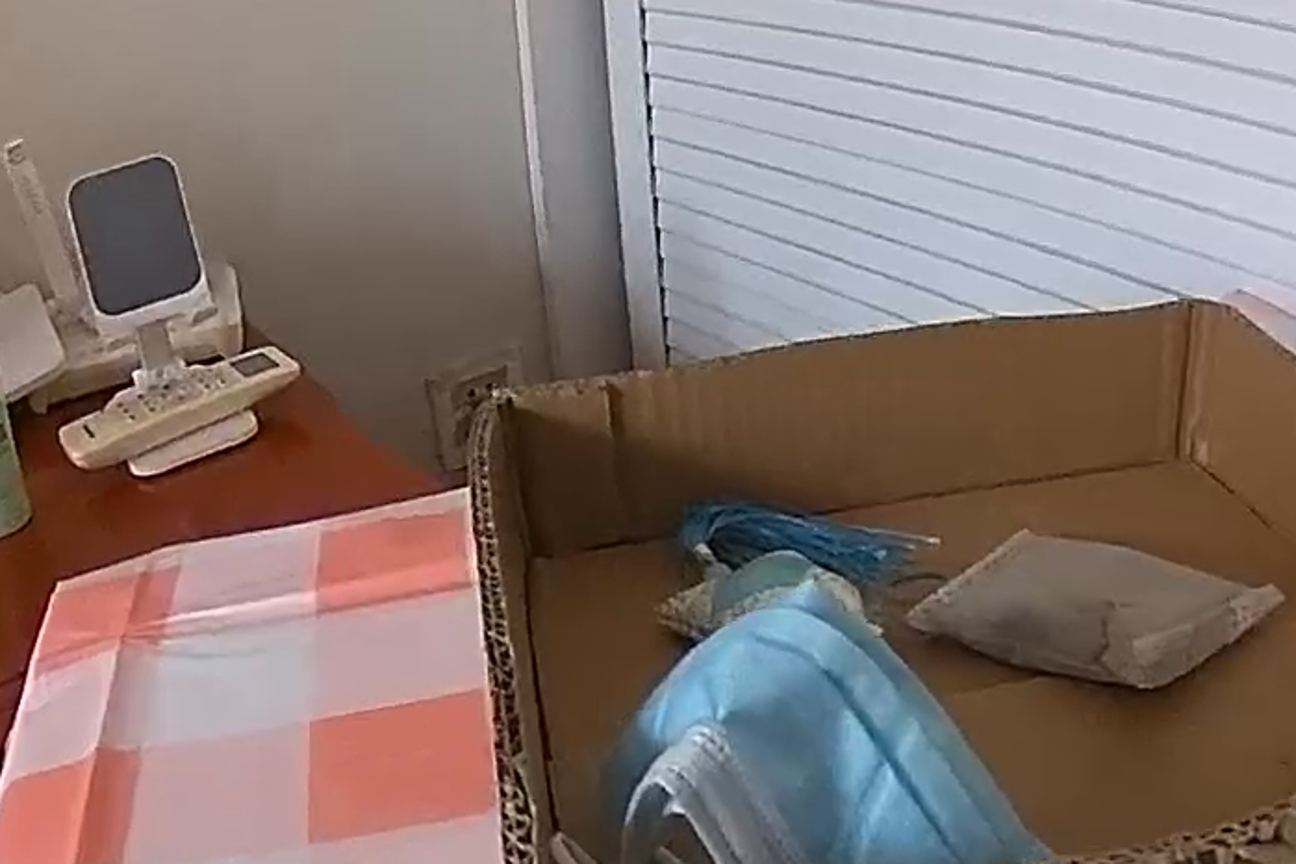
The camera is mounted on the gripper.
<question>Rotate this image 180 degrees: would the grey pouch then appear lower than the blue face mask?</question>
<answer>Yes.</answer>
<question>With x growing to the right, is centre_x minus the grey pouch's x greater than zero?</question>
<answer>No.</answer>
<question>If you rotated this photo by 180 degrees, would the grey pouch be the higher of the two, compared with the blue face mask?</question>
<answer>No.</answer>
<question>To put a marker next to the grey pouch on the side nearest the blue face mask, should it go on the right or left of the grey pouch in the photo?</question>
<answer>Left.</answer>
